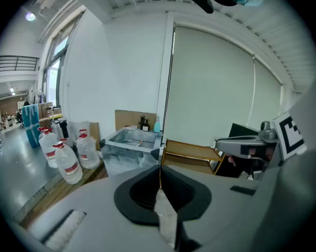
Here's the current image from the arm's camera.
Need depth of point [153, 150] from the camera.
Approximately 56.4 centimeters
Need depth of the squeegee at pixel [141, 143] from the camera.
Approximately 88.5 centimeters
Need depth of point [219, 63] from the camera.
Approximately 87.7 centimeters
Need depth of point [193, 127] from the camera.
Approximately 120.9 centimeters
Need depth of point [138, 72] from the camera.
Approximately 88.7 centimeters
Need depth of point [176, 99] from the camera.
Approximately 112.3 centimeters
